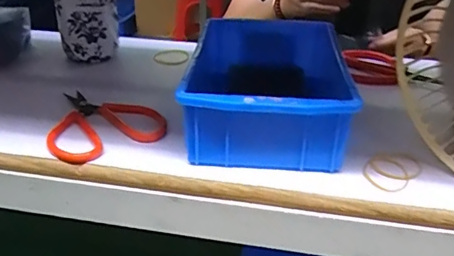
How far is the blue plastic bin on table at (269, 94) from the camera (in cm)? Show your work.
Edges: (175, 99), (362, 100)
Physical span across the view ≈ 16.8 cm
Span in pixels = √((362 - 175)² + (100 - 99)²) = 187 px
Focal length ≈ 480 px
Distance from the camera = focal length × physical span / span in pixels = 480 × 16.8 / 187 = 43.1 cm
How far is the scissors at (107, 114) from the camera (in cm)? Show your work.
Edges: (63, 117), (159, 140)
Physical span across the view ≈ 8.8 cm
Span in pixels = √((159 - 63)² + (140 - 117)²) = 99 px
Distance from the camera = focal length × physical span / span in pixels = 480 × 8.8 / 99 = 42.7 cm
